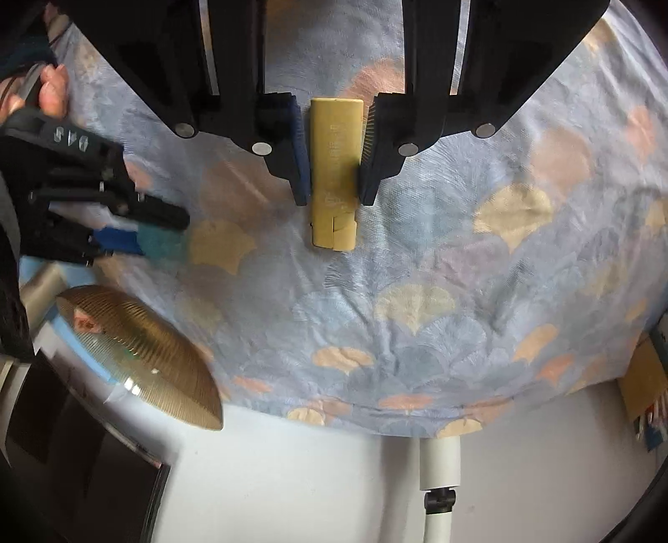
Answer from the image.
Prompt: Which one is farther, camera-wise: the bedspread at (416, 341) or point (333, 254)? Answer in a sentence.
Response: It would be the bedspread at (416, 341).

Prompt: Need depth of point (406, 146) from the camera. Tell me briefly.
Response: Close to 7.6 centimeters.

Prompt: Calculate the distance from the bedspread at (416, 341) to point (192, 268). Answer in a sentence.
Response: I get 18.6 centimeters.

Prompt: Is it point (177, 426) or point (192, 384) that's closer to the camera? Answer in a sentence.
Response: That's point (192, 384).

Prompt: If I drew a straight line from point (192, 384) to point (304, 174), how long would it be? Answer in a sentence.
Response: I'd say 20.3 centimeters.

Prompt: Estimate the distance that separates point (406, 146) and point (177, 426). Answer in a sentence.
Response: It comes to 53.7 centimeters.

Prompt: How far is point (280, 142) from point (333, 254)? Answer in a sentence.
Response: It comes to 8.7 centimeters.

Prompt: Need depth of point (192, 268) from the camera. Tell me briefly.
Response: About 17.9 centimeters from the camera.

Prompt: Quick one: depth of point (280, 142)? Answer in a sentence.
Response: The depth is 7.6 centimeters.

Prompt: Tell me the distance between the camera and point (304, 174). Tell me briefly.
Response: Maybe 10.5 centimeters.

